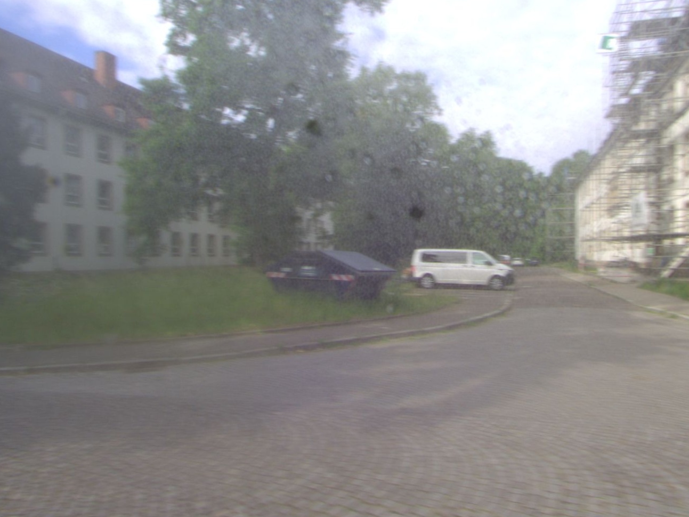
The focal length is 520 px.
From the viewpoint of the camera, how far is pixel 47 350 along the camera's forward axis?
9391 mm

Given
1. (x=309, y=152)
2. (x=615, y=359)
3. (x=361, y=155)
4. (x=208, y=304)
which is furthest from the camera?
(x=361, y=155)

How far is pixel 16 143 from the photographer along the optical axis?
22.5m

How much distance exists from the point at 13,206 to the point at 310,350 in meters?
21.9

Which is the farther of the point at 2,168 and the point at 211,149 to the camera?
the point at 211,149

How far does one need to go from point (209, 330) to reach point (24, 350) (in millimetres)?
3161

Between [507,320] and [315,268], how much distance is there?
5.19 metres

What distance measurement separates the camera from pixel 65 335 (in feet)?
33.7

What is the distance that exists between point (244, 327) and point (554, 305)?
11.1 metres

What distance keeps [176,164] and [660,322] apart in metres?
25.5

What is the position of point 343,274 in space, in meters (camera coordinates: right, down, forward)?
(0.00, 0.40, 13.54)

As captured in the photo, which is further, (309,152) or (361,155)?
(361,155)

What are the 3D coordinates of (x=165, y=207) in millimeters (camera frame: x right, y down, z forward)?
(-9700, -2697, 29034)

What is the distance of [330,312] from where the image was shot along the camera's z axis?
12.6 metres

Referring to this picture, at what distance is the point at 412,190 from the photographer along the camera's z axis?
4330 cm

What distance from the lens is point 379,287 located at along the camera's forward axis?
14.5 meters

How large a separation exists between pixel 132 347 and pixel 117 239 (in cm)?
3672

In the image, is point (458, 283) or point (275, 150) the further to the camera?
point (275, 150)

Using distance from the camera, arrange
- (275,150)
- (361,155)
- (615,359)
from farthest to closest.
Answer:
(361,155), (275,150), (615,359)

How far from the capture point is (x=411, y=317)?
13383 mm

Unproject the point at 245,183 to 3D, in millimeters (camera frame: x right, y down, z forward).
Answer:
(-5443, -3996, 29297)

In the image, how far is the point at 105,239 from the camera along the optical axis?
4336 centimetres

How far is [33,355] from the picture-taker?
906cm
